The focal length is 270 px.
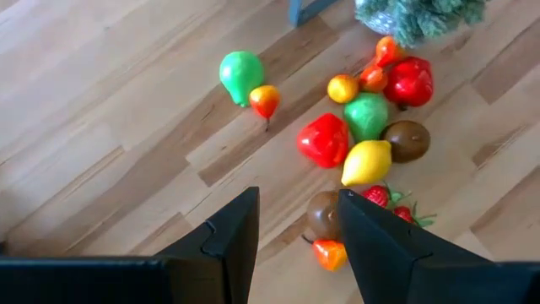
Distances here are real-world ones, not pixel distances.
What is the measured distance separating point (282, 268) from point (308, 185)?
95 millimetres

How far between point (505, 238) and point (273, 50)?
0.346 m

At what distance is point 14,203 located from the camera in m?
0.291

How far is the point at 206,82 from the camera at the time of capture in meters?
0.316

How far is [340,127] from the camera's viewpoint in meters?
0.299

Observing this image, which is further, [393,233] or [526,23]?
[526,23]

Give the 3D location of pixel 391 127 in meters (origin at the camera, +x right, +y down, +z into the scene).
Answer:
(0.134, -0.031, 0.304)

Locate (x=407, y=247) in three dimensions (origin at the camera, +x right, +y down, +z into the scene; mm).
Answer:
(30, 21, 60)

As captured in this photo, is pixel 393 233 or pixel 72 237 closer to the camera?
pixel 393 233

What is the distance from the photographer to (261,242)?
11.80 inches

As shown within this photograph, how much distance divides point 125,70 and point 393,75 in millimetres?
307

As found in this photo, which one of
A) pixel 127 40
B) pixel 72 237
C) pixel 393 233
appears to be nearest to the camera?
pixel 393 233

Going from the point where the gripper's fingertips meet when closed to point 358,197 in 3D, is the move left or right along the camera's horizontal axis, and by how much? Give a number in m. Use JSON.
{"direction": "right", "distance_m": 0.019}

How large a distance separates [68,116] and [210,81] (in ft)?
0.535

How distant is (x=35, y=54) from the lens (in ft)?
1.015

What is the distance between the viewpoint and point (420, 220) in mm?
309

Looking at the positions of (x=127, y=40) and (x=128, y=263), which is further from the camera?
(x=127, y=40)

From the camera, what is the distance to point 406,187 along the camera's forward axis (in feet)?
1.025

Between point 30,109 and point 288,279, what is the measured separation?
342 mm

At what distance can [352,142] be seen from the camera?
31.7 cm

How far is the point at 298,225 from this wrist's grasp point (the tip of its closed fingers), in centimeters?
20.4

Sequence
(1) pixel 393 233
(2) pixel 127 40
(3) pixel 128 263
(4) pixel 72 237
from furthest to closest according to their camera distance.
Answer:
(2) pixel 127 40, (4) pixel 72 237, (1) pixel 393 233, (3) pixel 128 263

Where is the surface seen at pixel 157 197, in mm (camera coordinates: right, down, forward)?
(-126, 47, 300)

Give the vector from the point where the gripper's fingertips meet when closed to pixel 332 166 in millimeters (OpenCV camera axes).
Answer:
(56, -6, 190)

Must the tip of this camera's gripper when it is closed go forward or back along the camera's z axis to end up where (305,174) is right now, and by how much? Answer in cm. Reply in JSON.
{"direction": "forward", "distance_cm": 20.0}

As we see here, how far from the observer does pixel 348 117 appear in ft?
1.018

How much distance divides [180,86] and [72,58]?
127mm
